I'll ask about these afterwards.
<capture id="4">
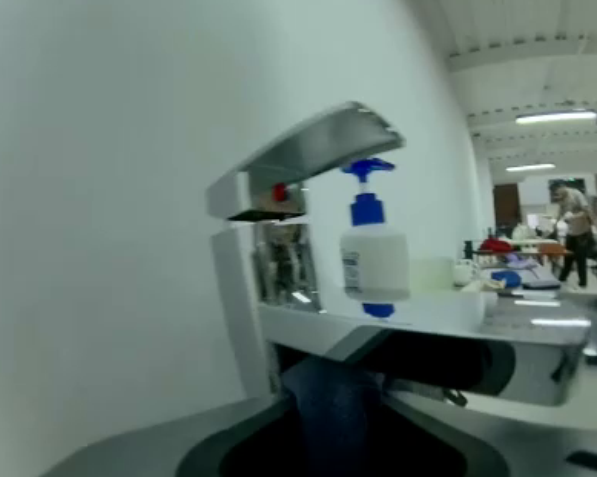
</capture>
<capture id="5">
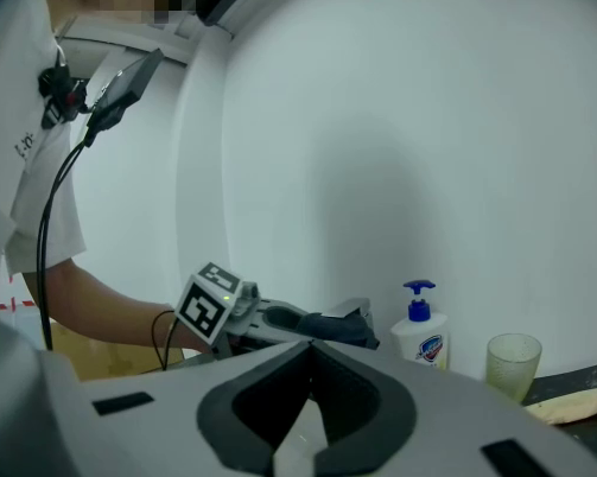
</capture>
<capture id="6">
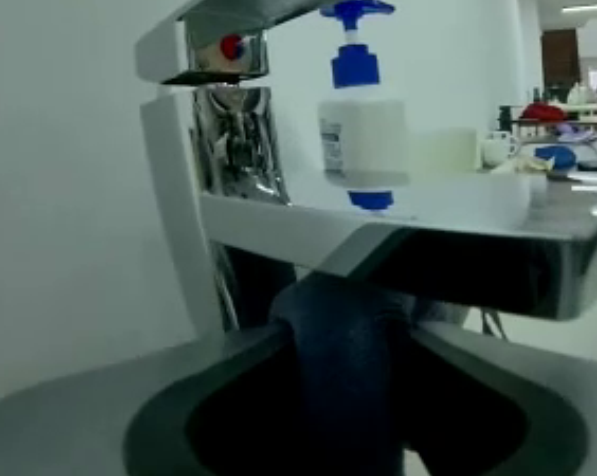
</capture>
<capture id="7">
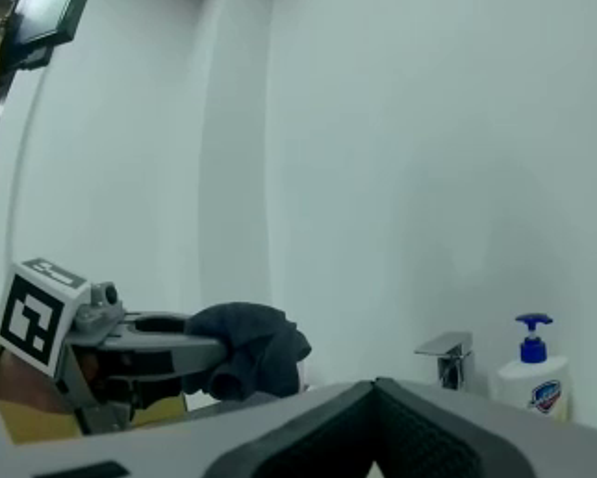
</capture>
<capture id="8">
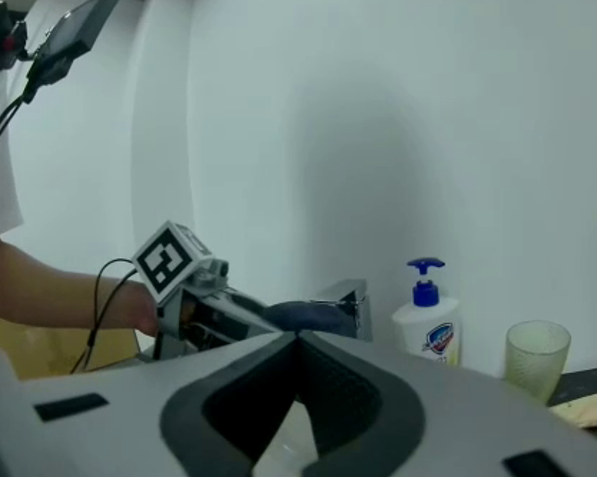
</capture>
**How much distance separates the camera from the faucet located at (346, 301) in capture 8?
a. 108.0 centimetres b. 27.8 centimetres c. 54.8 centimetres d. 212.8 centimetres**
b

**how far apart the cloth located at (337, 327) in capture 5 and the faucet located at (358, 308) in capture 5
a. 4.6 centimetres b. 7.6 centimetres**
b

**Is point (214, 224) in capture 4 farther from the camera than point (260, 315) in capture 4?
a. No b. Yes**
b

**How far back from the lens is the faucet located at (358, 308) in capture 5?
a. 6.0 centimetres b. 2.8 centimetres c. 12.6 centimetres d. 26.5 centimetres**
d

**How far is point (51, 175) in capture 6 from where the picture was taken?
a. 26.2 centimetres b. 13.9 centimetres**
b

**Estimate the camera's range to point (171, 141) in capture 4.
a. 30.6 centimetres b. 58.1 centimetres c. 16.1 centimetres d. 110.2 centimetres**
c

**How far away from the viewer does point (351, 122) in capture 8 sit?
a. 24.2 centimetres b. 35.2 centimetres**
b

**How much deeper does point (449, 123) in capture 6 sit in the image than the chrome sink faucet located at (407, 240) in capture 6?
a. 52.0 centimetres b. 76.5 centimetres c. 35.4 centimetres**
a

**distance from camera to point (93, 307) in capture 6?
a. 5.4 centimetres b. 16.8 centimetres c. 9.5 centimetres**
b

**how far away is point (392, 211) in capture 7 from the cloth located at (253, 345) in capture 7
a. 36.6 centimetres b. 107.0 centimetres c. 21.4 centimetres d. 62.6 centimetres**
a

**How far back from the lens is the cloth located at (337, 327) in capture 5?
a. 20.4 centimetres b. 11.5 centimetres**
a

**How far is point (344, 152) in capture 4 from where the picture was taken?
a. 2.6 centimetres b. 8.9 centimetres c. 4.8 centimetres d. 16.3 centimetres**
b

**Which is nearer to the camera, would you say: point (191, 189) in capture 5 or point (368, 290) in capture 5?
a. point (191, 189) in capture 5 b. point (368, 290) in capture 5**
b

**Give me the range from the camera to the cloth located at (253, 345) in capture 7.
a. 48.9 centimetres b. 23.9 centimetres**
b

